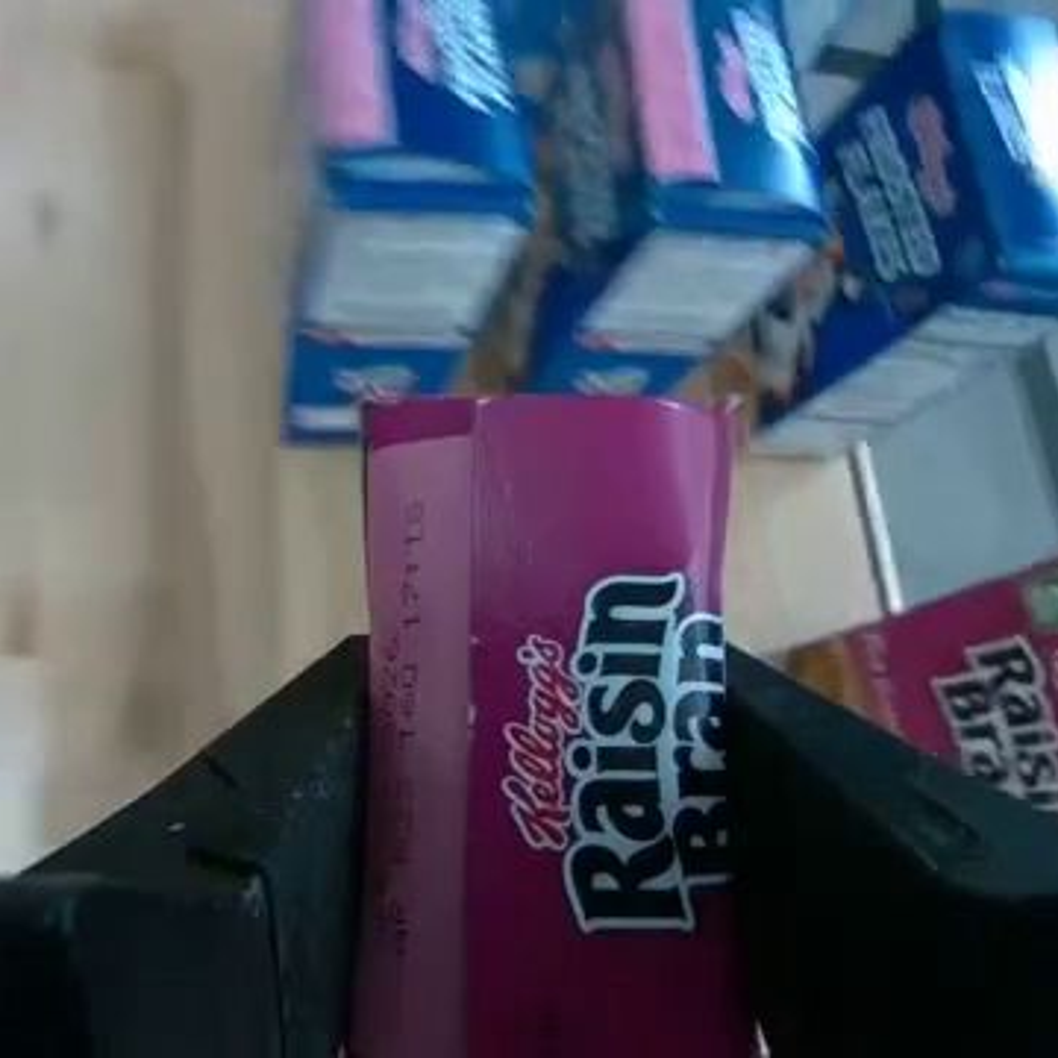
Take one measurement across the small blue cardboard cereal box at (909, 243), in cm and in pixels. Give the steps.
Actual size ≈ 7.9 cm
Opposite edges: (841, 114), (978, 371)
Size in the image = √((978 - 841)² + (371 - 114)²) = 291 px
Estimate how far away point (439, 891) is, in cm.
8.1
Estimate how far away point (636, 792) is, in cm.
8.1
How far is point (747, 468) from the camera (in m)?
0.32
